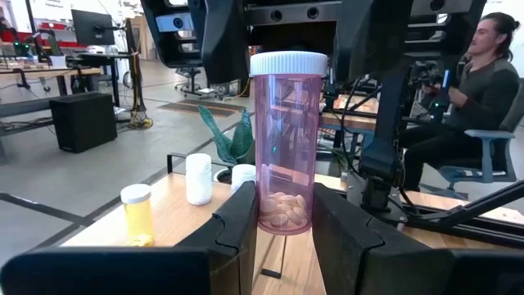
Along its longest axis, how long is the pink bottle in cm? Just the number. 6.3
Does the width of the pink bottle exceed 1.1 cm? Yep
